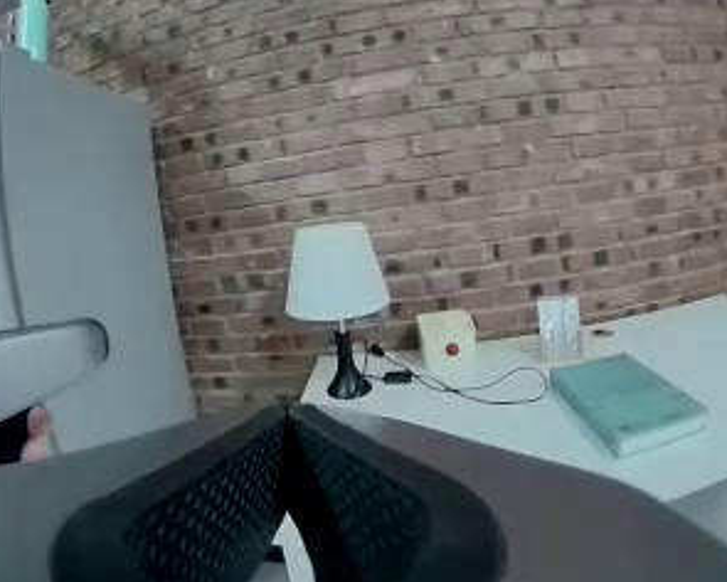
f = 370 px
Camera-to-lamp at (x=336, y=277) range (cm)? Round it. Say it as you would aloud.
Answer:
sixty-six centimetres
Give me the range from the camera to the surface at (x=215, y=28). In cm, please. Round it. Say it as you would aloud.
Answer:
seventy-seven centimetres
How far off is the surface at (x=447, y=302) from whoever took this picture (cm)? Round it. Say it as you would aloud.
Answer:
ninety-five centimetres
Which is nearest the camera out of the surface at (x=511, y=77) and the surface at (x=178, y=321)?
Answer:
the surface at (x=511, y=77)
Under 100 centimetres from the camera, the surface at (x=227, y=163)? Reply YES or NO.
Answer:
YES
